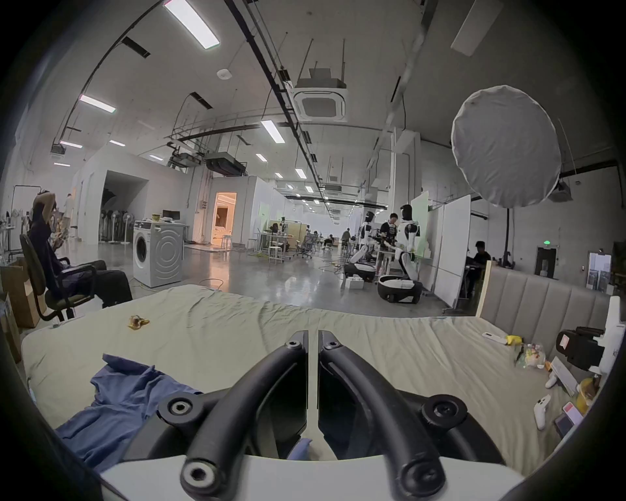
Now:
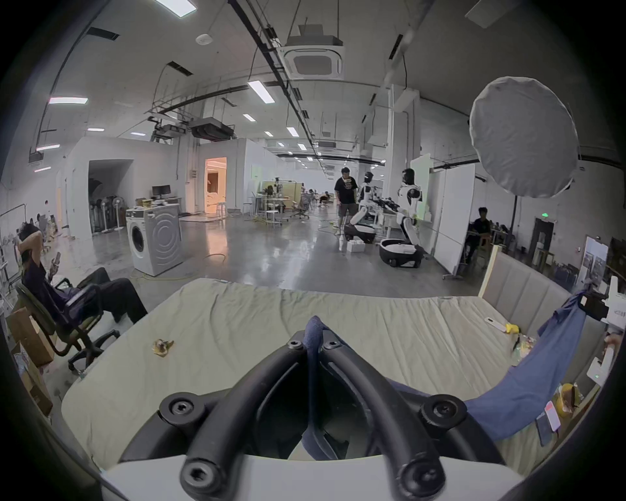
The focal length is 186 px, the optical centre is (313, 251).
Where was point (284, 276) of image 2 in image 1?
hidden
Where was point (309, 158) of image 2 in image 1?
[316, 201]
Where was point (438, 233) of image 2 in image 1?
[437, 268]
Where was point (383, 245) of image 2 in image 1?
[381, 281]
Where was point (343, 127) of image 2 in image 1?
[349, 172]
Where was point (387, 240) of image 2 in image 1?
[386, 277]
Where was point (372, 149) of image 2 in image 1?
[377, 194]
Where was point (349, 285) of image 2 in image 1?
hidden
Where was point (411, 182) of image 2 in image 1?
[409, 218]
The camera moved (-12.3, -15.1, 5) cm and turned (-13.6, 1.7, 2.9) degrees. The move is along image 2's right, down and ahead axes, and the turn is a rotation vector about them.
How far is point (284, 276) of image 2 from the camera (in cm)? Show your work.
In image 1: hidden, so can't triangulate
Depth by eye ≈ 230.4 cm
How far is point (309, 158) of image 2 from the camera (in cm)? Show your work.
In image 1: (316, 201)
Lens distortion: too large to triangulate
Depth by eye ≈ 675.4 cm
